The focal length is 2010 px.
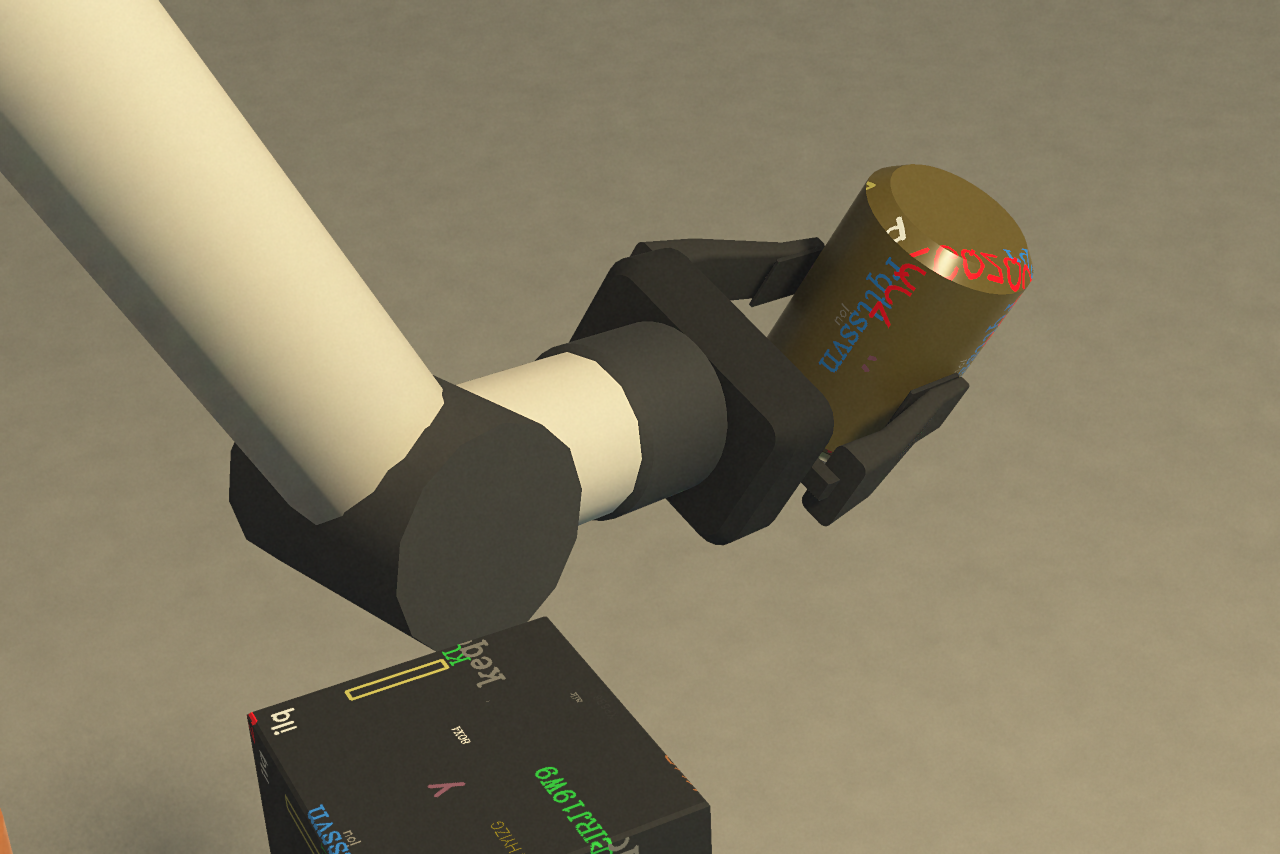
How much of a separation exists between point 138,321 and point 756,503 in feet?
0.712

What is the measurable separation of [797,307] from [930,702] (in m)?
1.094

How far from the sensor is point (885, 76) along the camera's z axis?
3.119 metres

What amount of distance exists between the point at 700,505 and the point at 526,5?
2992mm

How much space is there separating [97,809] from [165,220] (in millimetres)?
1323

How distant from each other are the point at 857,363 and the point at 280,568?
136.4 centimetres

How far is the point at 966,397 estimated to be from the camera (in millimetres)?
2214

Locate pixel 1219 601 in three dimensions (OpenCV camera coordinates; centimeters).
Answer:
(53.5, 16.1, 185.5)

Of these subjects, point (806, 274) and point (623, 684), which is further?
point (623, 684)

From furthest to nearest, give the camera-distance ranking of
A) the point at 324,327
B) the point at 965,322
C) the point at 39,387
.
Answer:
the point at 39,387 > the point at 965,322 > the point at 324,327

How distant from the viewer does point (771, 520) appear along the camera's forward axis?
634 millimetres

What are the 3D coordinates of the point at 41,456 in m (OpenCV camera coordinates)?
(-0.651, 0.032, 2.186)

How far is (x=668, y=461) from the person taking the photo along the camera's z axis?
586 mm

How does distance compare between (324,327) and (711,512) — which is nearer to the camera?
(324,327)

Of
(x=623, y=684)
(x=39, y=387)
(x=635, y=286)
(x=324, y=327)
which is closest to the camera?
(x=324, y=327)

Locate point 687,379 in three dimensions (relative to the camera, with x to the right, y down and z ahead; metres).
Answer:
(0.014, -0.014, 0.593)

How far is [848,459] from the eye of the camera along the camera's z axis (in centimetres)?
62.6

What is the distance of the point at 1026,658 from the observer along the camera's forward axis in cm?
179.2

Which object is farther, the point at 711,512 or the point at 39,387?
the point at 39,387

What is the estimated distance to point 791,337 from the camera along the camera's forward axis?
0.703 m

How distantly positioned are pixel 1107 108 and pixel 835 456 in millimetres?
2461

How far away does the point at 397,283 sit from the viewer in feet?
8.313

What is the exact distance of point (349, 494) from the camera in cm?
50.4
